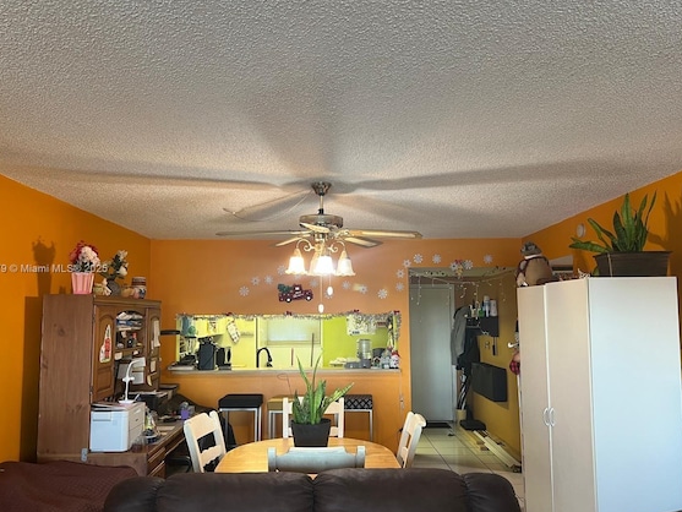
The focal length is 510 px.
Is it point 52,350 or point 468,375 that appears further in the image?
point 468,375

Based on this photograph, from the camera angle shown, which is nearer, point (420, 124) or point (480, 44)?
point (480, 44)

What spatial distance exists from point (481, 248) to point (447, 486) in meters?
4.13

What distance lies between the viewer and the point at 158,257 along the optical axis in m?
5.65

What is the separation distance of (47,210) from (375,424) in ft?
12.3

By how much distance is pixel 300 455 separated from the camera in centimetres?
244

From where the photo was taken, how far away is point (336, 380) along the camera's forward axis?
5478 mm

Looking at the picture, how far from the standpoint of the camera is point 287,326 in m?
6.33

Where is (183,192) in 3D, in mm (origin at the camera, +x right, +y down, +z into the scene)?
(-1069, -425, 3464)

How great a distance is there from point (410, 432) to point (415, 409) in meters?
4.53

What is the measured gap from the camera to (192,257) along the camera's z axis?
18.6ft

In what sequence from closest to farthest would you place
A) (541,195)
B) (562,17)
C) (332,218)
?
(562,17), (332,218), (541,195)

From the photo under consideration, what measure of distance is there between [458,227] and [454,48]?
3452 mm

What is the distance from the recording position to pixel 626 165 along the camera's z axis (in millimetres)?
2937

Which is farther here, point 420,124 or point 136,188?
point 136,188

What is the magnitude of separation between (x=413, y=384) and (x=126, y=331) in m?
4.60

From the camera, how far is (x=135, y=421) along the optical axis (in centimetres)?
358

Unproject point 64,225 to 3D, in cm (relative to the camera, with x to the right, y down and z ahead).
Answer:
(-203, -22, 376)

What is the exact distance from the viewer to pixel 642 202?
3.15 m

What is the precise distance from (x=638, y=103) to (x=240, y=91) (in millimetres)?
1583

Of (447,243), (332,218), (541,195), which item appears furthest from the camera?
(447,243)

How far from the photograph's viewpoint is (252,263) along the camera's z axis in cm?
567

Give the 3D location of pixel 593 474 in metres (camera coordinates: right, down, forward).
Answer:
(1.41, 1.22, 2.82)
